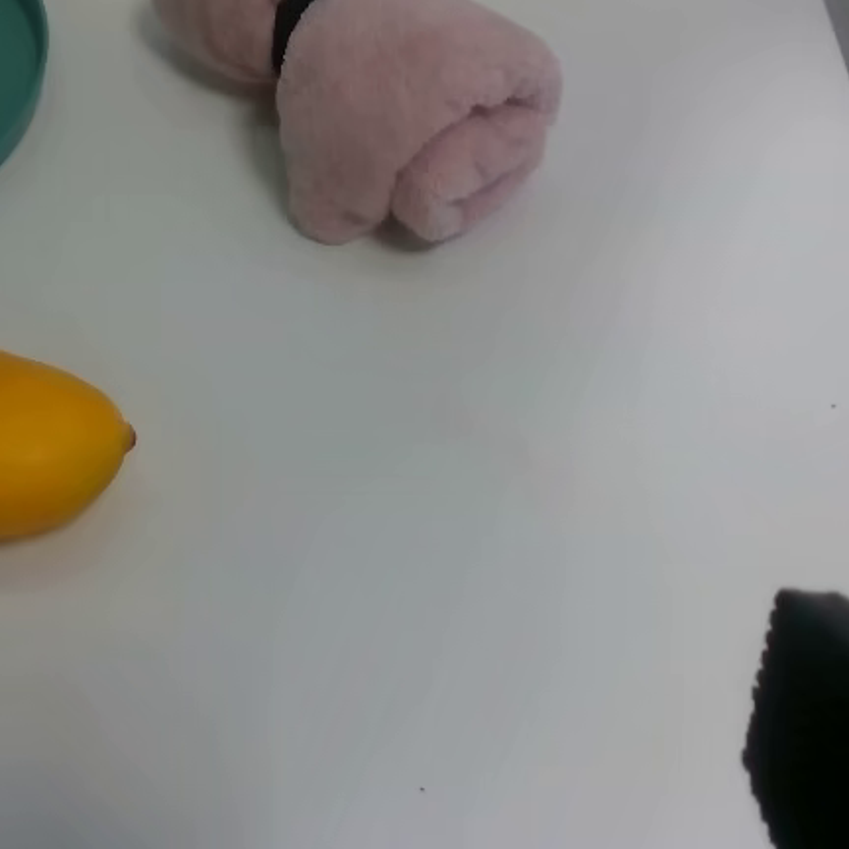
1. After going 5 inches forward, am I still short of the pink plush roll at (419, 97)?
yes
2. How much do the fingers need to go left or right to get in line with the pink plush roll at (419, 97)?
right by 2 inches
